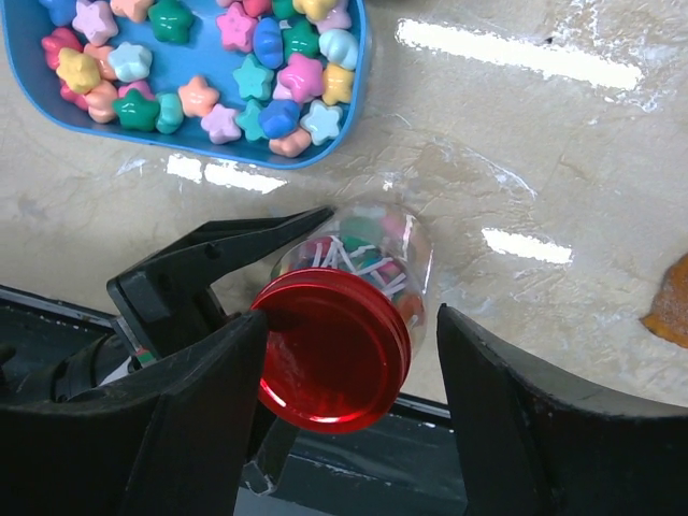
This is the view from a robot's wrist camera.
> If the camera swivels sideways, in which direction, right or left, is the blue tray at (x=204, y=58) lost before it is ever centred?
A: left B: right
B: right
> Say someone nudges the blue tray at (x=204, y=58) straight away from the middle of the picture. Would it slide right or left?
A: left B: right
A: left
